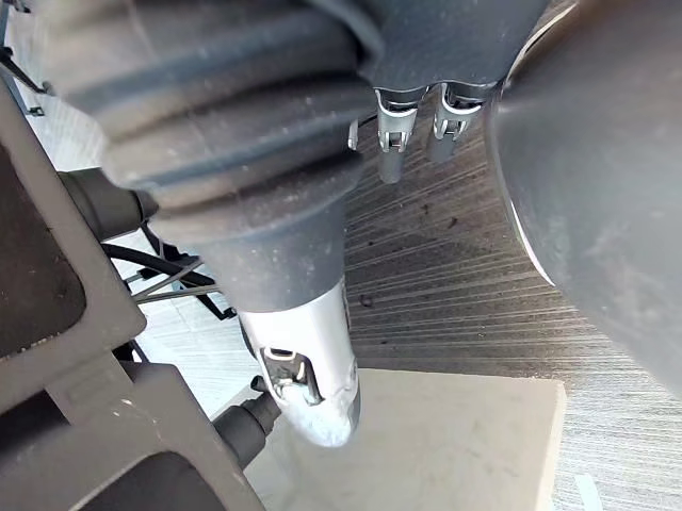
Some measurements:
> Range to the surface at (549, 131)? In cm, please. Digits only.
12
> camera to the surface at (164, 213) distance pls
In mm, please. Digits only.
63
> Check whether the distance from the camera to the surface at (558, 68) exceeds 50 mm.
yep
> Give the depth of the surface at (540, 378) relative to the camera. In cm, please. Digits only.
65
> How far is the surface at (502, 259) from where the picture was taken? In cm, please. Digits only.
60
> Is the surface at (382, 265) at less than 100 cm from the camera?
yep
